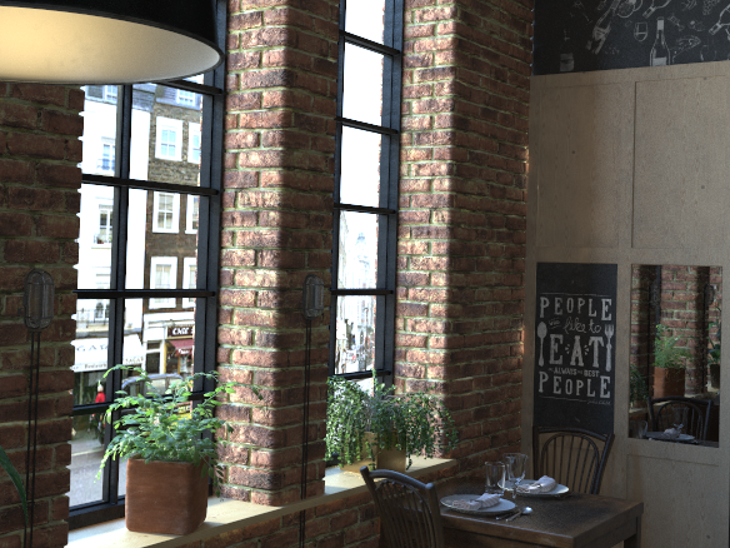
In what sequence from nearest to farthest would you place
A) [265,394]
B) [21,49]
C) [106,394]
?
1. [21,49]
2. [106,394]
3. [265,394]

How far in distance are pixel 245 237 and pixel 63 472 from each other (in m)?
1.13

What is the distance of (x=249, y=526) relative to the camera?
347cm

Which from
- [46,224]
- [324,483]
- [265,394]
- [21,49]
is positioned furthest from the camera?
[324,483]

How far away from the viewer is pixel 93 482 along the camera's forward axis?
10.7 ft

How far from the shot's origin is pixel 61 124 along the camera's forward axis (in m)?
2.72

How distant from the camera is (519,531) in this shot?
3876mm

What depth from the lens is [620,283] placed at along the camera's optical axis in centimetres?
506

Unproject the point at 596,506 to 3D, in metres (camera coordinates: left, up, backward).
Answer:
(-0.87, -0.87, -4.29)

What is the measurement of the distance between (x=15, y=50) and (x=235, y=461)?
2272 mm

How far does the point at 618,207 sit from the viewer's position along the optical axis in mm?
5078

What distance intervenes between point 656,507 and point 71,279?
10.4ft

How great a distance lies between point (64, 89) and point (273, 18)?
3.45 ft

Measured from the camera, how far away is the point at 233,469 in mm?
3654

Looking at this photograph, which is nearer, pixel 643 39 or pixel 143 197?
pixel 143 197

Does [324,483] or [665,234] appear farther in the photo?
[665,234]

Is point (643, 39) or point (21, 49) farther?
point (643, 39)

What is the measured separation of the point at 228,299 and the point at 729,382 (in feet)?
7.62

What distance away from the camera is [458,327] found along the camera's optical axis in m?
4.69

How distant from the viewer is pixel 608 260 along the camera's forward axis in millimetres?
5092

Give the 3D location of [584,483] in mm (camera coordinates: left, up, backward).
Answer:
(-986, -944, -5150)

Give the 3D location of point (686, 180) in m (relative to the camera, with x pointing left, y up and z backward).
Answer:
(-1.39, 0.41, -4.92)

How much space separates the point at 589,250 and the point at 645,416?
2.52 feet
